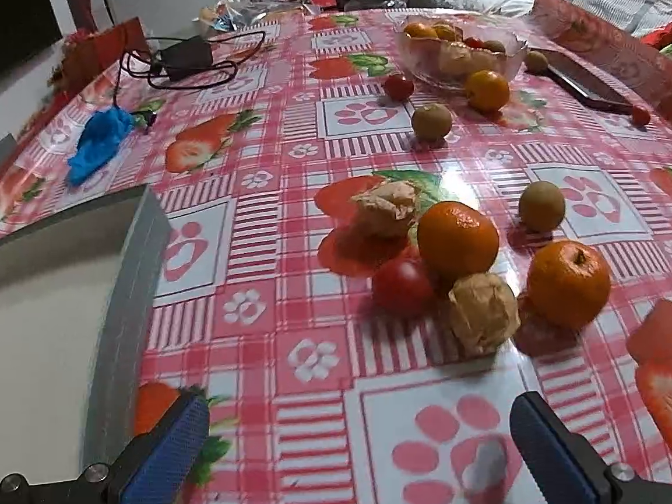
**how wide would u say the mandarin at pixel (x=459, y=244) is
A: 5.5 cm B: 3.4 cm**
B

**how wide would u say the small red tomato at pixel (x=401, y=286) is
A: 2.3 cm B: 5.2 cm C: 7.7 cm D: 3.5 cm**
A

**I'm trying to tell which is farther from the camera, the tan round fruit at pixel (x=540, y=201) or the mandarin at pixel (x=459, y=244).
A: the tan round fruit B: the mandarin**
A

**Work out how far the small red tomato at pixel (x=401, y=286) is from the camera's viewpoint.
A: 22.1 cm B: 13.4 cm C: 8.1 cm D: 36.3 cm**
B

